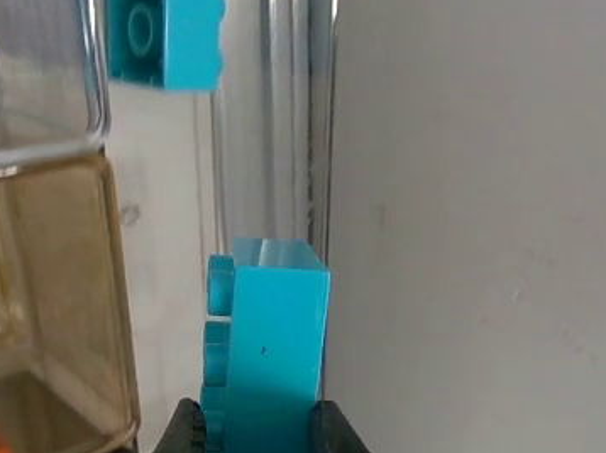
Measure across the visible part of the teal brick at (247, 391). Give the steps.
Real size ≈ 2.5 cm
Edges: (203, 388), (319, 396)
Apparent size = √((319 − 203)² + (396 − 388)²) = 116 px
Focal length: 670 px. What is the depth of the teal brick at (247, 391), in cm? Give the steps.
Distance = focal length × real size ÷ apparent size = 670 × 2.5 ÷ 116 = 14.4 cm
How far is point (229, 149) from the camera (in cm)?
25.8
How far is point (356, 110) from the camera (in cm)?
31.1
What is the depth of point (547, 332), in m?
0.277
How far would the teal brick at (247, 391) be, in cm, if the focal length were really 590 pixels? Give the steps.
Distance = focal length × real size ÷ apparent size = 590 × 2.5 ÷ 116 = 12.7 cm
